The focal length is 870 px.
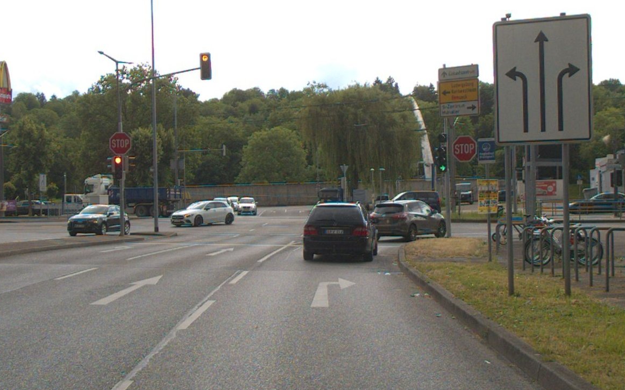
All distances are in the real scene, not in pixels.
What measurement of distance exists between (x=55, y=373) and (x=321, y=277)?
379 inches

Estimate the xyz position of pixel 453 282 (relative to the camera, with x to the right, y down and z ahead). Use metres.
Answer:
(2.25, 1.33, 14.00)

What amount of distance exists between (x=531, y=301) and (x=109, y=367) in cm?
558

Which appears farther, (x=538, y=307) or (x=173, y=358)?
(x=538, y=307)

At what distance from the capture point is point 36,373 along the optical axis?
7416 mm

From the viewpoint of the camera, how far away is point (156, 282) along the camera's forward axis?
617 inches

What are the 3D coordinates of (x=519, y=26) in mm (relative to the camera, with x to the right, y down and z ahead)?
(2777, -2162, 11812)

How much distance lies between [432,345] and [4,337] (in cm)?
454

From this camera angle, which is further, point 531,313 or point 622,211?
point 622,211

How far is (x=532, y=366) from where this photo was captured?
7750mm

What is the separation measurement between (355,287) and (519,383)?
7.87 metres

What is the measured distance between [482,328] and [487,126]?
3.19 meters

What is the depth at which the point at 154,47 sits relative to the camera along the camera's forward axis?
41164 millimetres

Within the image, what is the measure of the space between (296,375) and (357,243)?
14.3 metres

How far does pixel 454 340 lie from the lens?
368 inches

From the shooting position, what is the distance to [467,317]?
11076 millimetres

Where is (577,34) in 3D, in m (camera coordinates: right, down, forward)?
(3.48, -2.01, 11.59)

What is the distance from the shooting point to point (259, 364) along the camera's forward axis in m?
7.86

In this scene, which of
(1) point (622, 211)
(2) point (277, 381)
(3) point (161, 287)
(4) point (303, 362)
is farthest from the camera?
(1) point (622, 211)

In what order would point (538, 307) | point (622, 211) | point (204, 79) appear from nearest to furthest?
point (538, 307) → point (204, 79) → point (622, 211)

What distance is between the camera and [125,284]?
14.9m

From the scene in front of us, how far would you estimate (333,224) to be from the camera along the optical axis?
21.6 meters

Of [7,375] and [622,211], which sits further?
[622,211]
